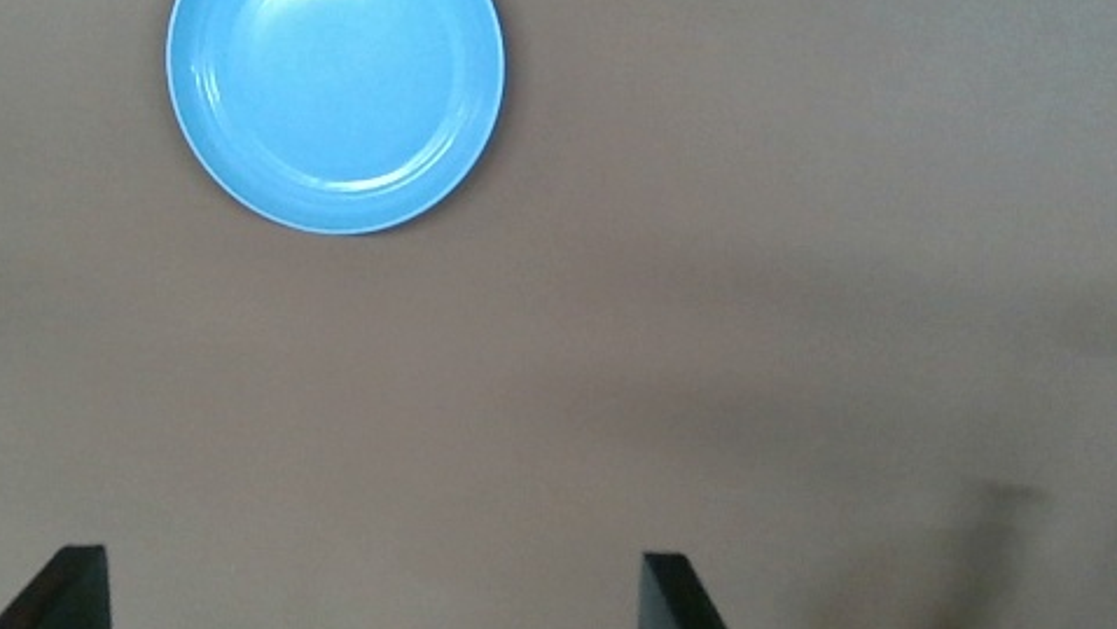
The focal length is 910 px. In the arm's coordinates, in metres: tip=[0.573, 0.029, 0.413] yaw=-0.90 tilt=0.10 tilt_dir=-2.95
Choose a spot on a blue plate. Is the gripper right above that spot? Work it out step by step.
Blue plate: pixel (335, 47)
Spot straight below the gripper: (450, 202)
Offset right in the image ≈ -0.067 m
Offset up in the image ≈ 0.095 m
Image right, in the arm's axes = (cos(yaw), sin(yaw)) = (cos(-0.90), sin(-0.90)) = (0.622, -0.783)
Image up, in the arm's axes = (-sin(yaw), cos(yaw)) = (0.783, 0.622)
Move = offset right × image right + offset up × image up = -0.067 × (0.622, -0.783) + 0.095 × (0.783, 0.622) = (0.033, 0.112) m
Goal = tip + move = (0.573, 0.029) + (0.033, 0.112) = (0.606, 0.141) m
Distance to move = √(0.033² + 0.112²) = 0.117 m
Lined up (within 0.02 m)? 0.117 ≥ 0.02, so no
